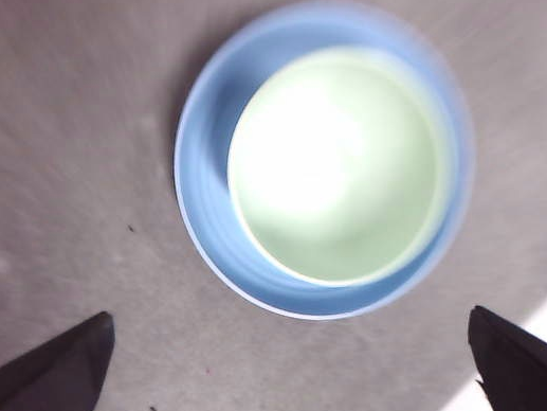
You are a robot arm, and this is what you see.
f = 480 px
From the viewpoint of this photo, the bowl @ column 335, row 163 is 346 mm away.
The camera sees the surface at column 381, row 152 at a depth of 334 mm.
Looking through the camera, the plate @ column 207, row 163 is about 326 mm away.
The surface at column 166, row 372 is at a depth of 336 mm.
